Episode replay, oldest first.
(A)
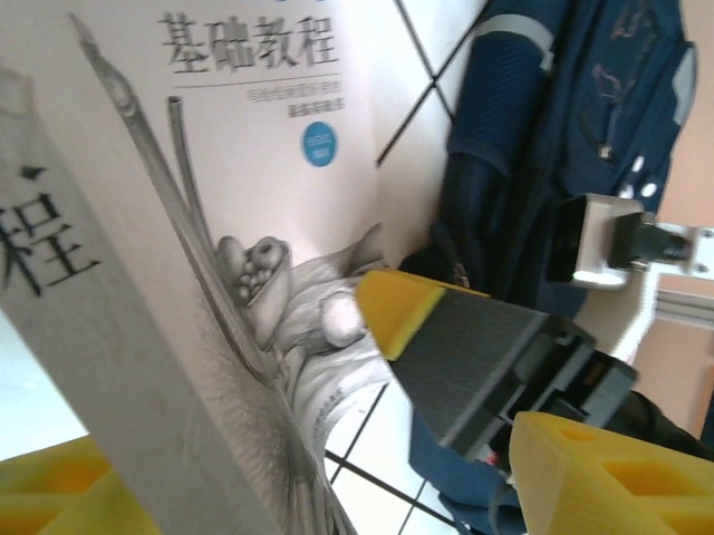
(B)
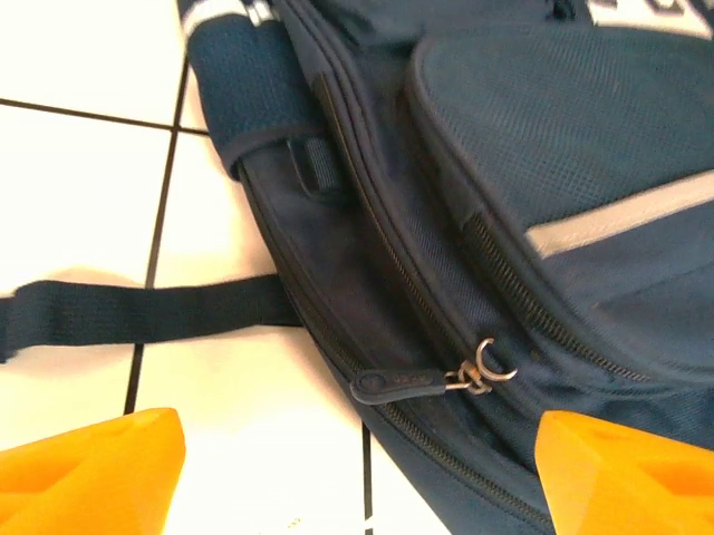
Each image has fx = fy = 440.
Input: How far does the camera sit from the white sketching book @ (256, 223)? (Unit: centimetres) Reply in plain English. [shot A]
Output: Around 18.3 centimeters.
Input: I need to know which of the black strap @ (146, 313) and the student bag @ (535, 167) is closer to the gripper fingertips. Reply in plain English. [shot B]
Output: That would be the student bag.
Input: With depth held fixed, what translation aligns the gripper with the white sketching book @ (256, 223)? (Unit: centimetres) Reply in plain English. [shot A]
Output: Needs 4.3 centimeters to the left and 0.8 centimeters up to point at the white sketching book @ (256, 223).
